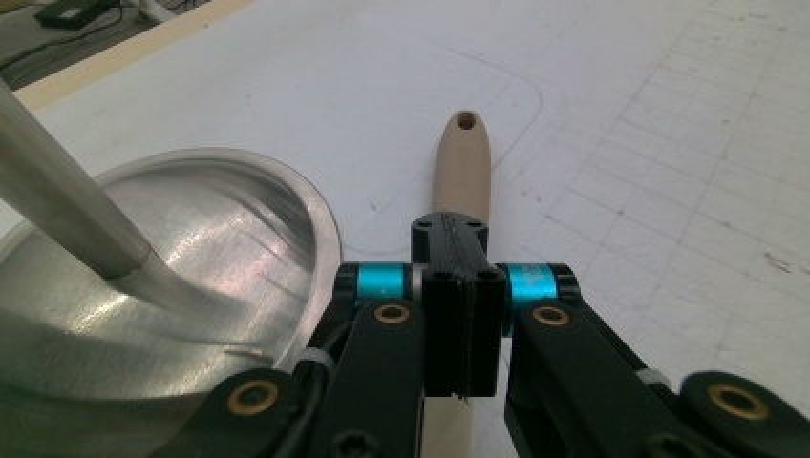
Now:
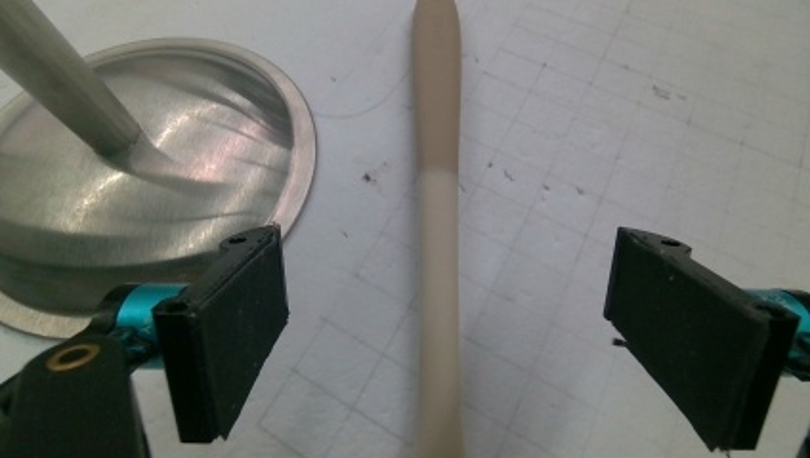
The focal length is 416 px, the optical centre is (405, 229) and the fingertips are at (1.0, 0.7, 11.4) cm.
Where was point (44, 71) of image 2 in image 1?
[47, 200]
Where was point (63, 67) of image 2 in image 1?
[69, 193]
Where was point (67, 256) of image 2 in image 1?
[52, 385]
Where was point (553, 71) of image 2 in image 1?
[631, 221]
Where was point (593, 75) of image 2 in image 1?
[682, 231]
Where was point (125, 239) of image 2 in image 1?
[122, 369]
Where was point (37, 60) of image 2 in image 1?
[40, 190]
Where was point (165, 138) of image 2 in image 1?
[183, 254]
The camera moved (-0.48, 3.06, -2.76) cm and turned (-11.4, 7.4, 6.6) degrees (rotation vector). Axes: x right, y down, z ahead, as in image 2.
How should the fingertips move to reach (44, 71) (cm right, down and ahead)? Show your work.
Same point in image 1: (47, 200)
Lens distortion: small
Without the rotation = (47, 200) rotated by (11.4, -7.4, -6.6) degrees = (-77, 157)
Parallax in x = -77 - 44 = -121 px
Pixels from centre = -77 - 405 = -482 px
Depth = (focal length * move right - pixels from centre * move ahead) / parallax = (416 * (-0.48) - (-482) * (-2.76)) / (-121) = (-199.68 - 1330.32) / (-121) = -1530 / (-121) = 12.6 cm
Right of the camera = (x - centre x) * depth / focal length = (44 - 405) * 12.6 / 416 = -10.9 cm
Down from the camera = (y - centre y) * depth / focal length = (71 - 229) * 12.6 / 416 = -4.8 cm
Offset = (right, down, depth) - fingertips = (-10.9, -4.8, 12.6) - (1.0, 0.7, 11.4) = (-11.9, -5.5, 1.2) cm
Between the fingers? no
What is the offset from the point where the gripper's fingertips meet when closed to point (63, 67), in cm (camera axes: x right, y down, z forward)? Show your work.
Same point in image 1: (69, 193)
Lens distortion: small
Without the rotation = (69, 193) rotated by (11.4, -7.4, -6.6) degrees = (-51, 146)
Parallax in x = -51 - 63 = -114 px
Pixels from centre = -51 - 405 = -456 px
Depth = (focal length * move right - pixels from centre * move ahead) / parallax = (416 * (-0.48) - (-456) * (-2.76)) / (-114) = (-199.68 - 1258.56) / (-114) = -1458.24 / (-114) = 12.8 cm
Right of the camera = (x - centre x) * depth / focal length = (63 - 405) * 12.8 / 416 = -10.5 cm
Down from the camera = (y - centre y) * depth / focal length = (67 - 229) * 12.8 / 416 = -5.0 cm
Offset = (right, down, depth) - fingertips = (-10.5, -5.0, 12.8) - (1.0, 0.7, 11.4) = (-11.5, -5.7, 1.4) cm
Between the fingers? no
